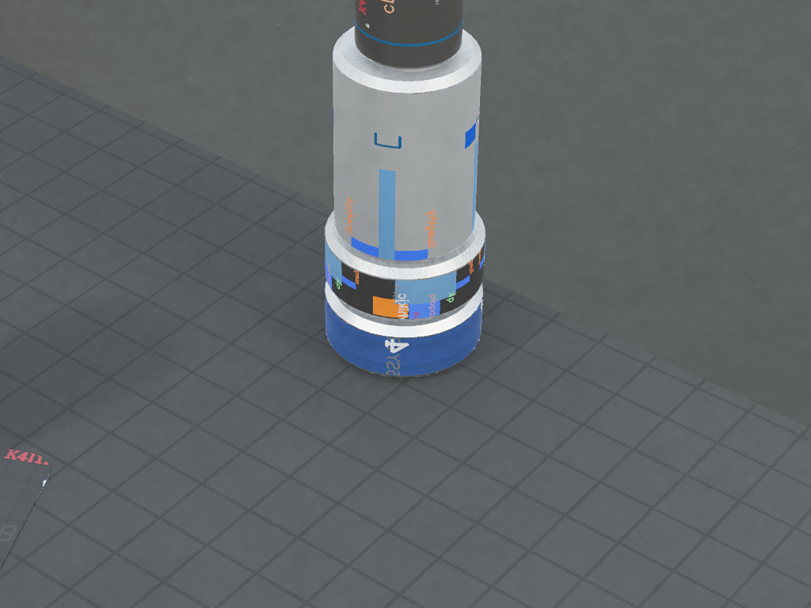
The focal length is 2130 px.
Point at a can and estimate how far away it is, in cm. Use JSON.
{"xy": [405, 153], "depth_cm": 105.3}
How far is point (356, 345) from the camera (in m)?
1.13
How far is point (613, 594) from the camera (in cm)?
101.1
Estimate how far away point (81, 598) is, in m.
1.00
